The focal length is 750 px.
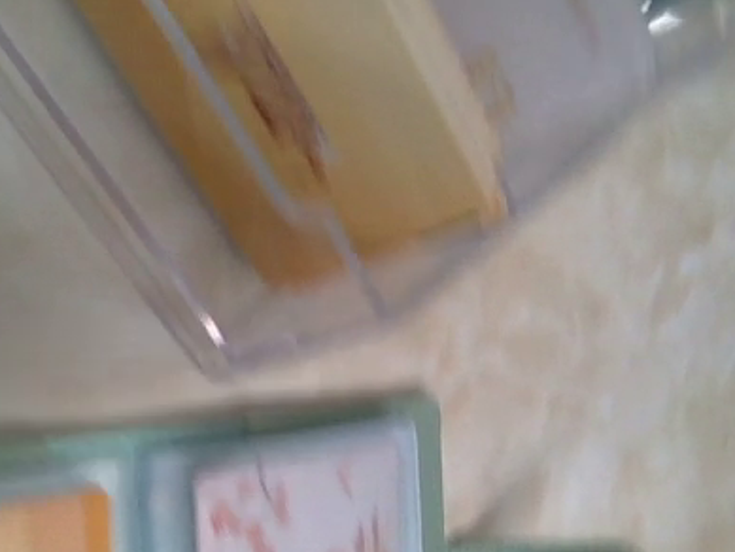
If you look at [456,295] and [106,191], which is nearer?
[106,191]

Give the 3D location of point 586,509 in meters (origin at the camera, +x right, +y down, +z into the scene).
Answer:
(0.068, 0.073, 0.236)

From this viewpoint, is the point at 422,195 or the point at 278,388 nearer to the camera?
the point at 422,195

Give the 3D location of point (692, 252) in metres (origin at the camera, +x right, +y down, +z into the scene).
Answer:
(0.113, -0.008, 0.278)

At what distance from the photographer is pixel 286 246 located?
156 millimetres

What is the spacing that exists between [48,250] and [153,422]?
0.042 m

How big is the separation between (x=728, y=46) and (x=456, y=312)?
0.554ft

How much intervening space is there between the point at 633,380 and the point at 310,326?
0.128 meters

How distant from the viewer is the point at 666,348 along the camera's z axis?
0.870 feet

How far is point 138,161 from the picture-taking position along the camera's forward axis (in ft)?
0.505

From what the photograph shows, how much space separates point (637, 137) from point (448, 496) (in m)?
0.137

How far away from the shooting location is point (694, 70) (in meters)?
0.283

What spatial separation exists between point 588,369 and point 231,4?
16.2 centimetres

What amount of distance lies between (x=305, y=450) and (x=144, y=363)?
0.139ft

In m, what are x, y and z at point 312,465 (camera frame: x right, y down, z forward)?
(-0.013, 0.043, 0.167)

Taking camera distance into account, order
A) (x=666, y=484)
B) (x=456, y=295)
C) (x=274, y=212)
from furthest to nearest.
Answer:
1. (x=666, y=484)
2. (x=456, y=295)
3. (x=274, y=212)

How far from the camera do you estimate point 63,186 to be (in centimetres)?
14.4

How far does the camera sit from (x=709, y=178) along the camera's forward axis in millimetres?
286

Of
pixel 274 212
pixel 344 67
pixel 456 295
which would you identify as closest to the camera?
pixel 344 67

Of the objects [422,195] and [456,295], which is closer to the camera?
[422,195]

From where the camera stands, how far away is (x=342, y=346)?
18.3 cm

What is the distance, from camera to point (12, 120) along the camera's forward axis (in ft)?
0.454

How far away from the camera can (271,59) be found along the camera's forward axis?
0.437 feet
